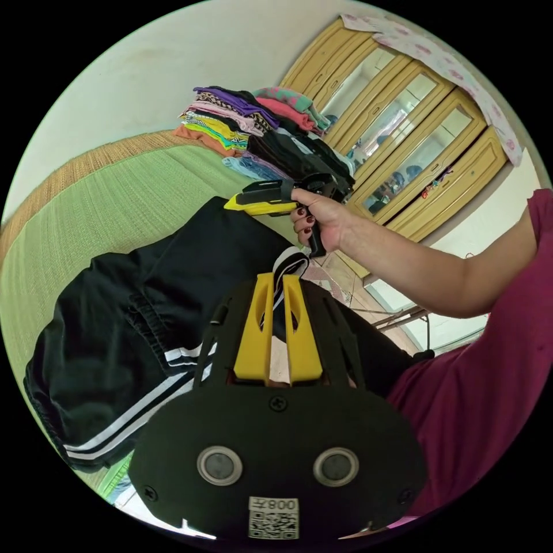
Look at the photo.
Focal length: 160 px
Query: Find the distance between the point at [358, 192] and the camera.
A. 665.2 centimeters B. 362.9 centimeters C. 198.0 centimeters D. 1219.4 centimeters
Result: C. 198.0 centimeters
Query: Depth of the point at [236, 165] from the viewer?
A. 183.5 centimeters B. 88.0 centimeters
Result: B. 88.0 centimeters
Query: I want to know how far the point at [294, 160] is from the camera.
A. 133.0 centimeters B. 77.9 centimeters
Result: B. 77.9 centimeters
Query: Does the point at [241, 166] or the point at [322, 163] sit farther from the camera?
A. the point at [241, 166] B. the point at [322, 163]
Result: B. the point at [322, 163]
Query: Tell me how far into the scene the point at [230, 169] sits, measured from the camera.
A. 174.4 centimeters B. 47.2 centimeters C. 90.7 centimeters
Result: C. 90.7 centimeters
